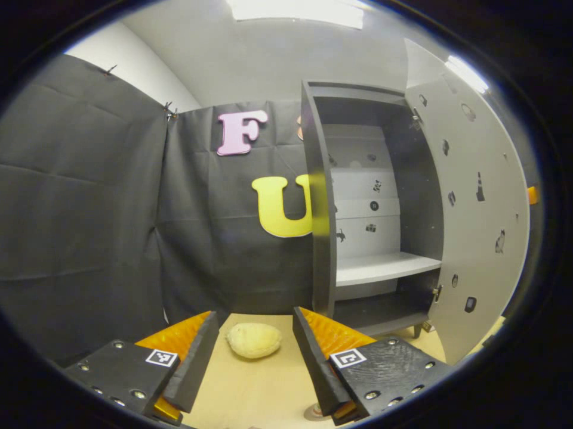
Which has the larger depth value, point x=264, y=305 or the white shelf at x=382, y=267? Point x=264, y=305.
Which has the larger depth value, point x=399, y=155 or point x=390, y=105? Point x=399, y=155.
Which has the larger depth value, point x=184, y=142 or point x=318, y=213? Point x=184, y=142.
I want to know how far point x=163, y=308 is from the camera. 75.8 centimeters.
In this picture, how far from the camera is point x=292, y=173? 96.9 centimeters.
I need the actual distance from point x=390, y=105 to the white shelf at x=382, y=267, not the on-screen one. 63.7 centimeters.
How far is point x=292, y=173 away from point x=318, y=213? 44.1 centimeters.
